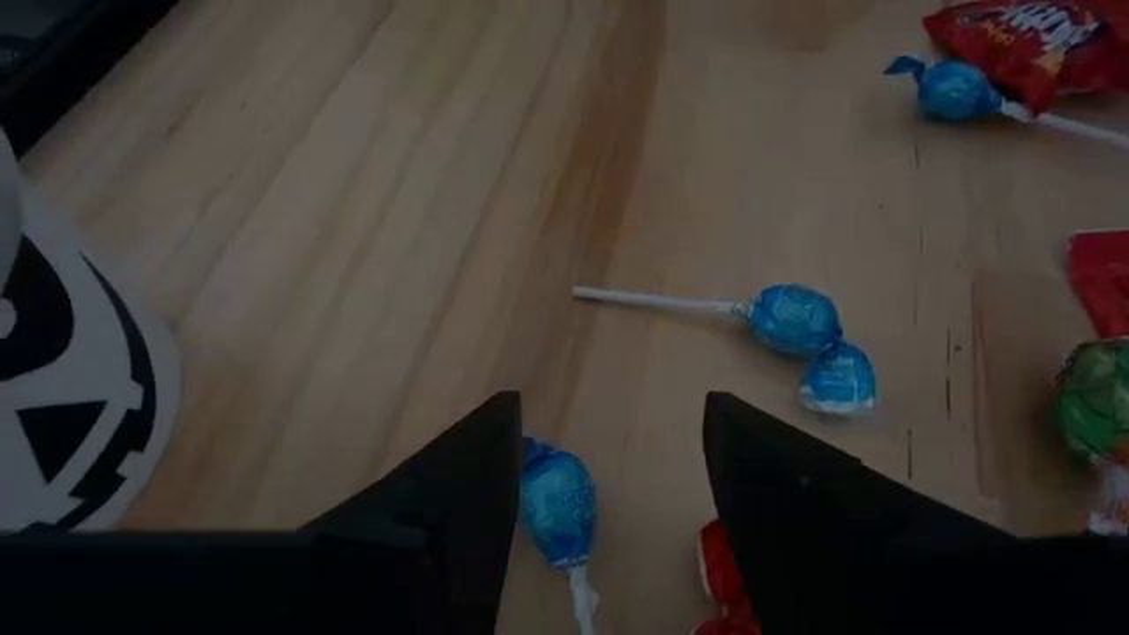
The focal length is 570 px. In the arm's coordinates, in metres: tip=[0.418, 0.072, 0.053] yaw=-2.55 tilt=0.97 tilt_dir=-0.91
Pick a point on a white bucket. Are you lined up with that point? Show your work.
White bucket: pixel (60, 381)
Going straight down, the gripper lands at: (627, 505)
Gap right in the image: about -0.133 m
Gap up in the image: about 0.019 m
Image right, in the arm's axes = (cos(yaw), sin(yaw)) = (cos(-2.55), sin(-2.55)) = (-0.830, -0.558)
Image up, in the arm's axes = (-sin(yaw), cos(yaw)) = (0.558, -0.830)
Move = gap right * image right + gap up * image up = -0.133 * (-0.830, -0.558) + 0.019 * (0.558, -0.830) = (0.121, 0.058) m
Target = tip + move = (0.418, 0.072) + (0.121, 0.058) = (0.539, 0.130) m
Length of the move = sqrt(0.121^2 + 0.058^2) = 0.134 m
Lined up (within 0.02 m)? 0.134 >= 0.02, so no
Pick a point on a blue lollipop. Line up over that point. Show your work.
Blue lollipop: pixel (556, 503)
Going straight down, the gripper lands at: (627, 505)
Gap right in the image: about -0.017 m
Gap up in the image: about -0.004 m
Image right, in the arm's axes = (cos(yaw), sin(yaw)) = (cos(-2.55), sin(-2.55)) = (-0.830, -0.558)
Image up, in the arm's axes = (-sin(yaw), cos(yaw)) = (0.558, -0.830)
Move = gap right * image right + gap up * image up = -0.017 * (-0.830, -0.558) + (-0.004) * (0.558, -0.830) = (0.012, 0.013) m
Target = tip + move = (0.418, 0.072) + (0.012, 0.013) = (0.430, 0.085) m
Length of the move = sqrt(0.012^2 + 0.013^2) = 0.018 m
Lined up before moving (within 0.02 m)? 0.018 < 0.02, so yes
